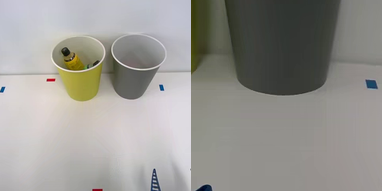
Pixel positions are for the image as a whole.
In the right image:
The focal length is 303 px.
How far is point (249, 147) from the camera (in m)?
0.35
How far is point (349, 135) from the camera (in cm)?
39.1
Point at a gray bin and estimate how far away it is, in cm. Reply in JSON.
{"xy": [283, 11], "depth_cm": 40.4}
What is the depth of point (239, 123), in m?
0.39
